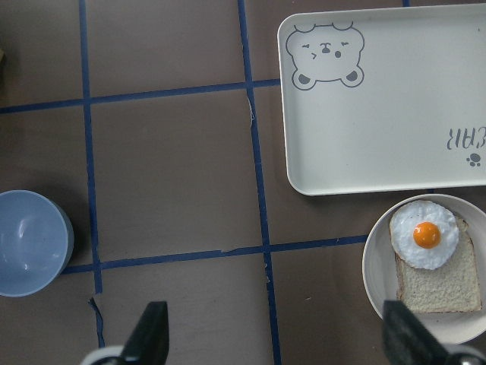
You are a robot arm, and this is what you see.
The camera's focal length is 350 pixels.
**What displacement of the bread seen at (448, 288), in camera-frame left/right, up/down and forward/back, would make it coincide with the plate seen at (449, 327)? [centimetres] Use signs: + is right and up and forward.**
(+0.5, -5.4, +0.4)

**If I nudge the gripper to the left, will it move toward the egg?**
no

**The egg stays where it is. Does the plate seen at (449, 327) need to move up or down in the image to get there?**
up

